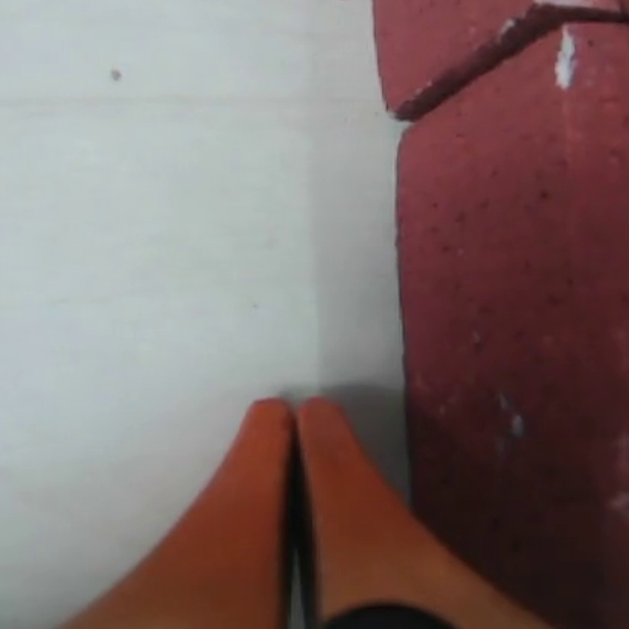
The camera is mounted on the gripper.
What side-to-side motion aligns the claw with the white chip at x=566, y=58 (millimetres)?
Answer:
36 millimeters to the right
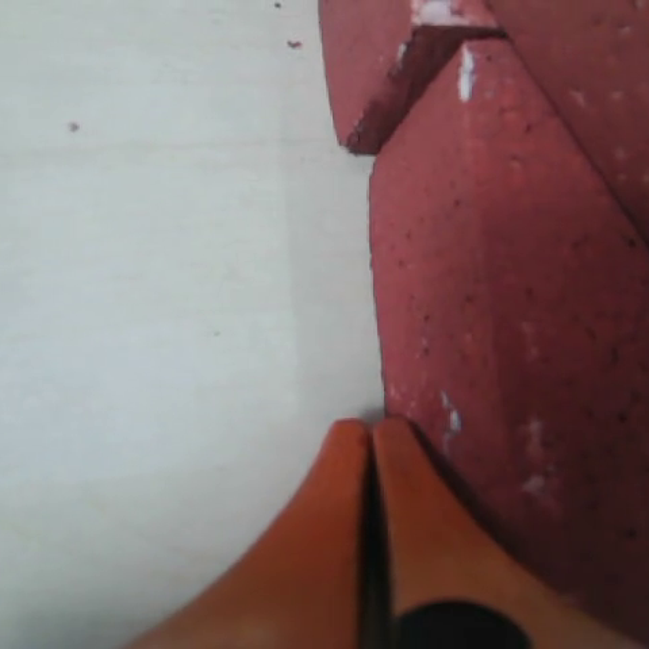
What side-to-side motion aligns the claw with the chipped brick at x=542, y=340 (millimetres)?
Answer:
23 millimeters to the right
